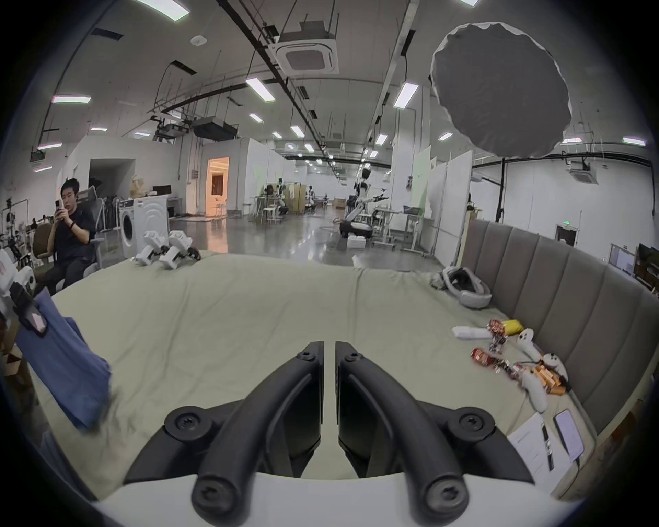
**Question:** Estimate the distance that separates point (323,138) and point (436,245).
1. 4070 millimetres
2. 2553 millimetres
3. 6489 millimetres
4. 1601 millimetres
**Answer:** 3. 6489 millimetres

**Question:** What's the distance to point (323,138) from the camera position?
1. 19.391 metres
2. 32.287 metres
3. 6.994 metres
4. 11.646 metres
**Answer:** 3. 6.994 metres

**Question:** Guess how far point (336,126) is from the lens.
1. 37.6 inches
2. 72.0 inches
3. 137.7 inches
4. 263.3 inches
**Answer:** 4. 263.3 inches

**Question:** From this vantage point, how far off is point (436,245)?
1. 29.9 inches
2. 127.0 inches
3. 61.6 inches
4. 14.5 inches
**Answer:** 2. 127.0 inches

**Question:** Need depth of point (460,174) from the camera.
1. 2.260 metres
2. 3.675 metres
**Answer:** 1. 2.260 metres

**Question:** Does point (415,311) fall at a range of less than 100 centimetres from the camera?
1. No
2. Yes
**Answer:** 2. Yes

